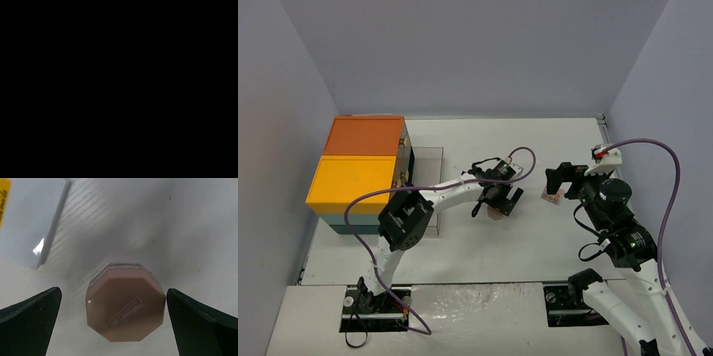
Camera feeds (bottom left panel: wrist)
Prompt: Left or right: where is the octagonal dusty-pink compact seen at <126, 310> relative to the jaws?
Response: Looks like right.

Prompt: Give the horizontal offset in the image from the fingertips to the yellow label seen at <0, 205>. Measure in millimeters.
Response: 81 millimetres left, roughly.

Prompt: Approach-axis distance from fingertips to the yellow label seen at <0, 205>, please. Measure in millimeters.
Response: About 35 millimetres.

